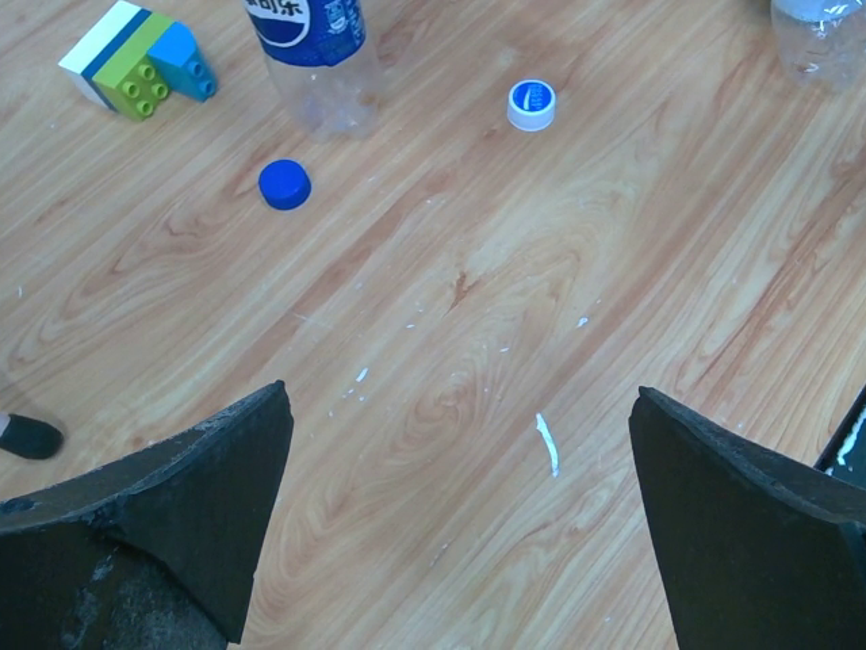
Operator: Is the blue cap at 286,186 left of the robot's gripper in this frame?
Robot: Yes.
Operator: Would the bottle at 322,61 need to move right to be level horizontally with the gripper, the gripper staying put?
Robot: Yes.
Operator: Determine whether the bottle is down or up from the blue cap at 286,186 in the image.
Robot: Up.
